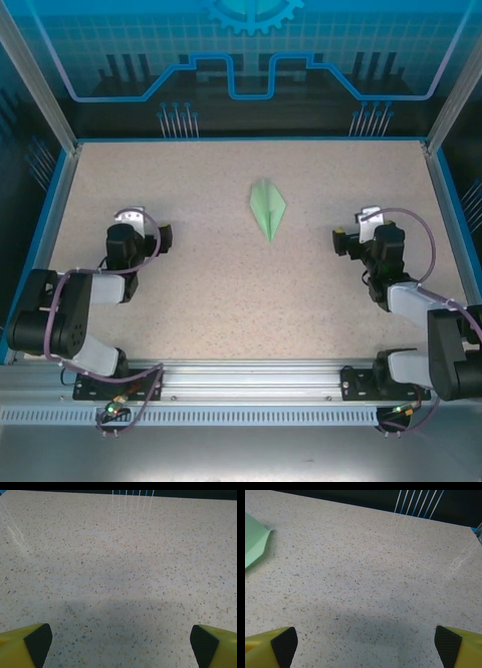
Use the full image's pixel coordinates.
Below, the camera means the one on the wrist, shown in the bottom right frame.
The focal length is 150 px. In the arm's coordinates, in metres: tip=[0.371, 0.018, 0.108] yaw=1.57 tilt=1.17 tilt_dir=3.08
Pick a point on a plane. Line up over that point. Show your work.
Plane: pixel (254, 543)
Where the gripper would land: (354, 665)
Gap right in the image ≈ -0.195 m
Gap up in the image ≈ 0.191 m
Image right, in the arm's axes = (cos(yaw), sin(yaw)) = (cos(1.57), sin(1.57)) = (0.001, 1.000)
Image up, in the arm's axes = (-sin(yaw), cos(yaw)) = (-1.000, 0.001)
Move = gap right * image right + gap up * image up = -0.195 * (0.001, 1.000) + 0.191 * (-1.000, 0.001) = (-0.191, -0.195) m
Target = tip + move = (0.371, 0.018) + (-0.191, -0.195) = (0.180, -0.177) m
Distance to move = sqrt((-0.191)^2 + (-0.195)^2) = 0.273 m
Lined up already (within 0.02 m)? 0.273 >= 0.02, so no
